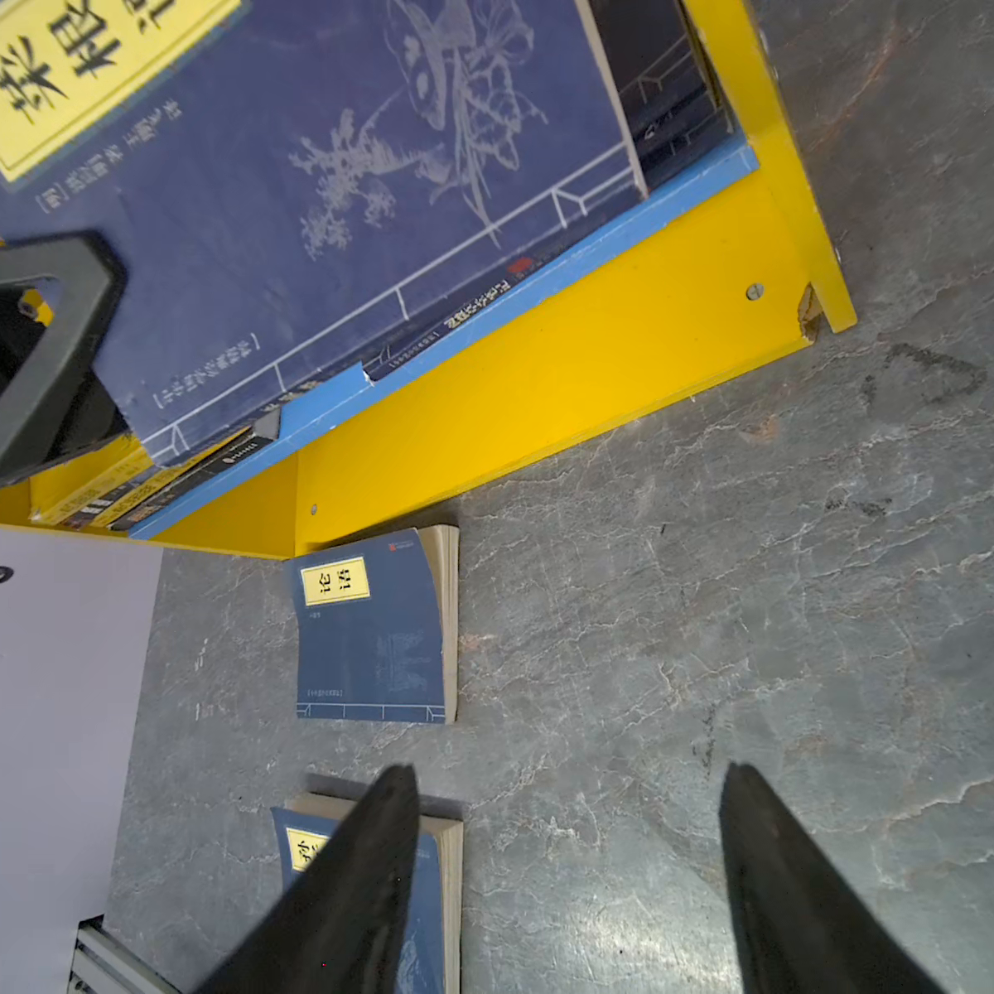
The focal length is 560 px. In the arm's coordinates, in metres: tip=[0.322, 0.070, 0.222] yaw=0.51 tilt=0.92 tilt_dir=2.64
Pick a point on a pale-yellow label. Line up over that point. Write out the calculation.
Pale-yellow label: at (47, 64)
Spot straight below the gripper: (822, 708)
Offset right in the image: about -0.112 m
Offset up in the image: about 0.156 m
Image right, in the arm's axes = (cos(yaw), sin(yaw)) = (cos(0.51), sin(0.51)) = (0.873, 0.488)
Image up, in the arm's axes = (-sin(yaw), cos(yaw)) = (-0.488, 0.873)
Move = offset right * image right + offset up * image up = -0.112 * (0.873, 0.488) + 0.156 * (-0.488, 0.873) = (-0.174, 0.082) m
New position = tip + move = (0.322, 0.070) + (-0.174, 0.082) = (0.148, 0.152) m
Distance to move = sqrt((-0.174)^2 + 0.082^2) = 0.192 m
Already lined up (within 0.02 m)? 0.192 >= 0.02, so no
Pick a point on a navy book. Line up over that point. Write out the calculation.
Navy book: at (378, 588)
Spot straight below the gripper: (822, 708)
Offset right in the image: about -0.309 m
Offset up in the image: about 0.066 m
Image right, in the arm's axes = (cos(yaw), sin(yaw)) = (cos(0.51), sin(0.51)) = (0.873, 0.488)
Image up, in the arm's axes = (-sin(yaw), cos(yaw)) = (-0.488, 0.873)
Move = offset right * image right + offset up * image up = -0.309 * (0.873, 0.488) + 0.066 * (-0.488, 0.873) = (-0.302, -0.093) m
New position = tip + move = (0.322, 0.070) + (-0.302, -0.093) = (0.020, -0.023) m
Distance to move = sqrt((-0.302)^2 + (-0.093)^2) = 0.316 m
Already lined up (within 0.02 m)? 0.316 >= 0.02, so no
